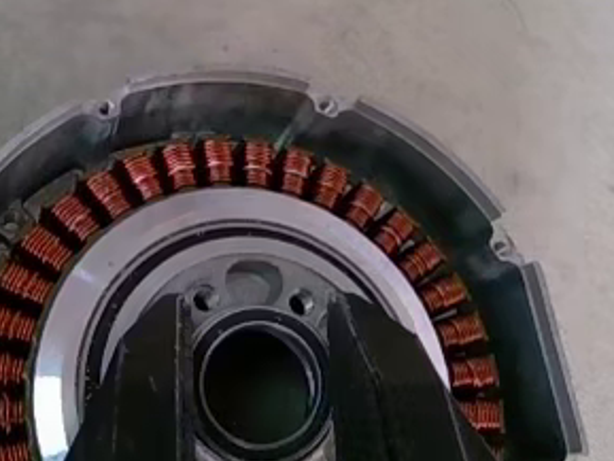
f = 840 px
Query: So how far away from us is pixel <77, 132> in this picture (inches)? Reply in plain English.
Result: Roughly 4.4 inches from the viewpoint.
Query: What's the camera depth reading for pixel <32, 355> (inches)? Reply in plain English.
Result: Estimated at 3.9 inches.
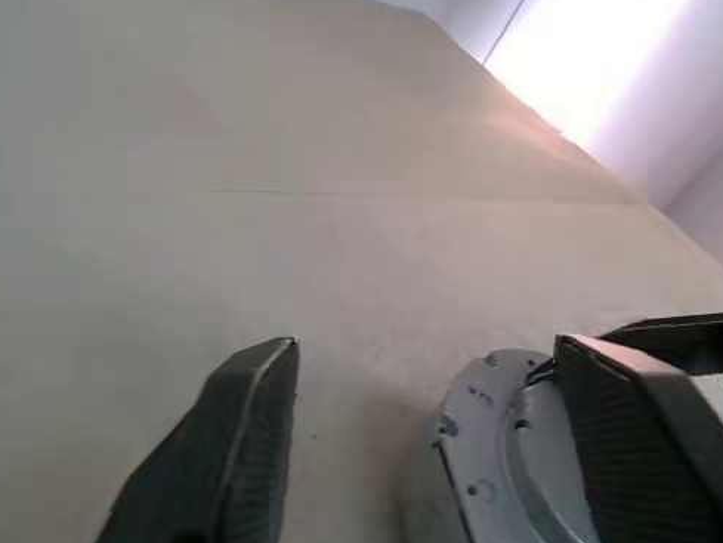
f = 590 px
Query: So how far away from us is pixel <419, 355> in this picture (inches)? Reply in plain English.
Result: Roughly 8.8 inches from the viewpoint.
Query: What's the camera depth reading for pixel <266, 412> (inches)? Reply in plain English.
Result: Estimated at 3.1 inches.
